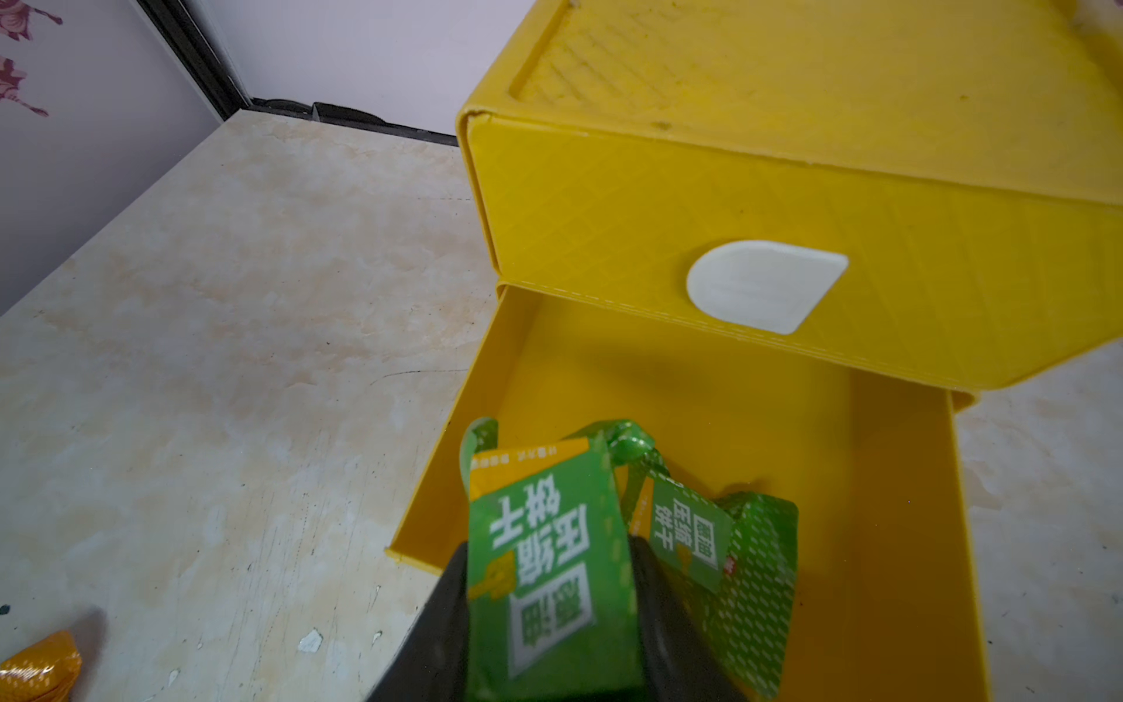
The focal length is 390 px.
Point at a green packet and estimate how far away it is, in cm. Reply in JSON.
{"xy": [551, 588], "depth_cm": 7.4}
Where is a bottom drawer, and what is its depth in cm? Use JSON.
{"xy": [832, 437], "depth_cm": 20.2}
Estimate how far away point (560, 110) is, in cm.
11.3
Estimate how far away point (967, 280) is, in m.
0.107
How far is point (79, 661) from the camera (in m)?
0.237
